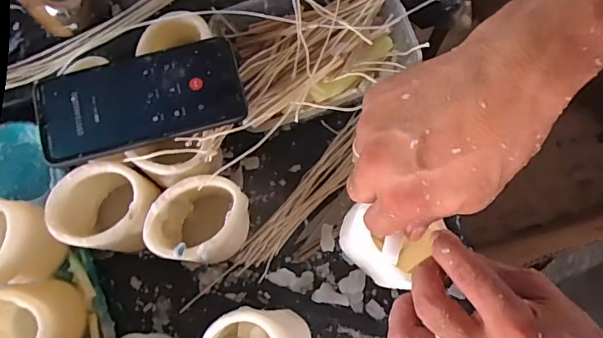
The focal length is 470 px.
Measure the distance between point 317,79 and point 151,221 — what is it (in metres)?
0.18

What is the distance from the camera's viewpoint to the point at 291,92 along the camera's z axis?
15.62 inches

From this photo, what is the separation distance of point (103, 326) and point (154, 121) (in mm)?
182

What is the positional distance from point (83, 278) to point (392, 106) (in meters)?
0.31

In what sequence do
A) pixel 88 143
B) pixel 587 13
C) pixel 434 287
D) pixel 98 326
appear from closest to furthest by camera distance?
pixel 587 13 < pixel 434 287 < pixel 88 143 < pixel 98 326

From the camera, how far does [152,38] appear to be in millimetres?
396

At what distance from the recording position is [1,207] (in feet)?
1.17

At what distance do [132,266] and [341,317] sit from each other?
0.633ft

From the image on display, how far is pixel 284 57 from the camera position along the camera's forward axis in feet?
1.34

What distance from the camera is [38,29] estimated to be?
0.44m

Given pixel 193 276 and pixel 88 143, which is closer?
pixel 88 143

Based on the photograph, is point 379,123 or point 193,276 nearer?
point 379,123

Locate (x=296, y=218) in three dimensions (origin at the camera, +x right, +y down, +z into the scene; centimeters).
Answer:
(-0.5, 4.6, 43.3)

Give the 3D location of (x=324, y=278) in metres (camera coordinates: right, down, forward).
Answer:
(0.020, 0.099, 0.427)

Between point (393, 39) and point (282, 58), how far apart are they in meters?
0.10

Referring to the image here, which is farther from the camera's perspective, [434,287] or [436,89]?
[434,287]

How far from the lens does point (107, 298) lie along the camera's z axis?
418 mm

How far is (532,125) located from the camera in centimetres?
22.8

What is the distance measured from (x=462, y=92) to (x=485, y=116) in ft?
0.05

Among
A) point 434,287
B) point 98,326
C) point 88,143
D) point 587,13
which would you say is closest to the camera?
point 587,13

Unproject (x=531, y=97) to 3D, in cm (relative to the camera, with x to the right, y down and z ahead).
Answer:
(10.9, -3.4, 22.3)

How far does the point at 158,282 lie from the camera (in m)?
0.42

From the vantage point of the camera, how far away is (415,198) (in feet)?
0.81
